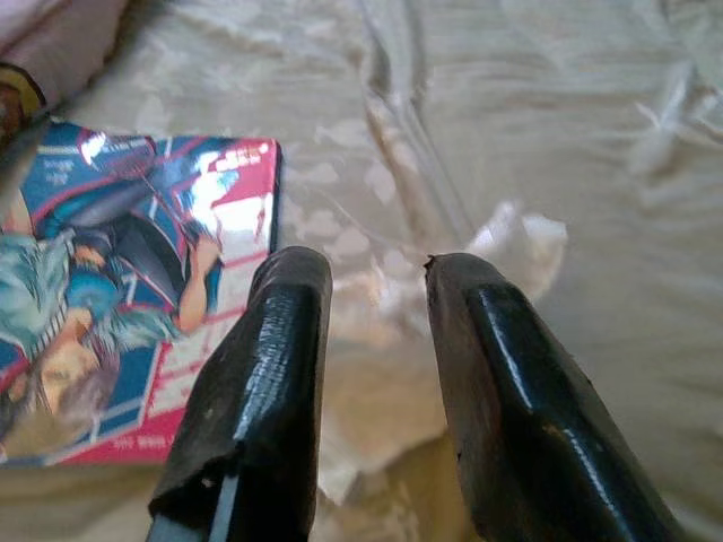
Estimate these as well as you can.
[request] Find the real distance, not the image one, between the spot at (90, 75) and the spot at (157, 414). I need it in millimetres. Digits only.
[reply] 281
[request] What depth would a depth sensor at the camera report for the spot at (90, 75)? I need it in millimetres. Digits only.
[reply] 347
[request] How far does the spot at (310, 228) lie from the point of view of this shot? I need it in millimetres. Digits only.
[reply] 287
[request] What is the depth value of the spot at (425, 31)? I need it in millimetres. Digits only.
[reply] 424
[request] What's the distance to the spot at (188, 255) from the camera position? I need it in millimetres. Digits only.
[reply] 261
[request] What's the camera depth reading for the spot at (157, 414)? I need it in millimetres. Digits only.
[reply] 210
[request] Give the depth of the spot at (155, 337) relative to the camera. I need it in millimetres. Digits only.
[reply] 231
